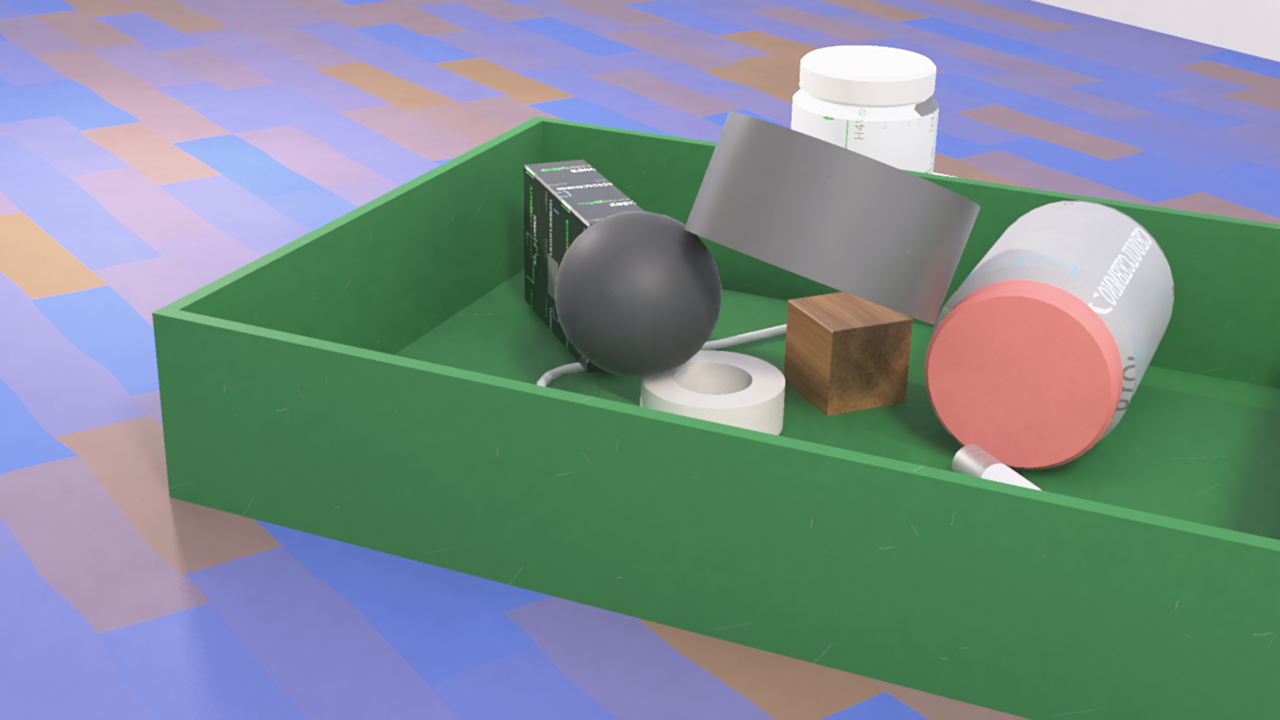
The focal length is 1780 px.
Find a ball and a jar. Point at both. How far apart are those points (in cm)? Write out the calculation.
Ball: at (638, 294), depth ≈ 68.2 cm
Jar: at (1050, 335), depth ≈ 66.9 cm
Gap across the image ≈ 15.5 cm
Depth gap = 68.2 − 66.9 = 1.3 cm
Distance = √(gap across the image² + depth gap²) = √(15.5² + 1.3²) = 15.6 cm
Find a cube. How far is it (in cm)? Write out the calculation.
Pixel: (846, 353)
Edges: (785, 351), (909, 358)
Size in the image = √((909 − 785)² + (358 − 351)²) = 124 px
Physical size ≈ 5.3 cm
Depth = focal length × physical size / size in the image = 1780 × 5.3 / 124 = 76.1 cm
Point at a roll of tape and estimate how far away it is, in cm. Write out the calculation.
Pixel: (728, 378)
Edges: (660, 374), (783, 399)
Size in the image = √((783 − 660)² + (399 − 374)²) = 126 px
Physical size ≈ 5.2 cm
Depth = focal length × physical size / size in the image = 1780 × 5.2 / 126 = 73.5 cm
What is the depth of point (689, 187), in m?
0.867
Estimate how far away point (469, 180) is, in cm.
83.1
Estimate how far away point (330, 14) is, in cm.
144.0
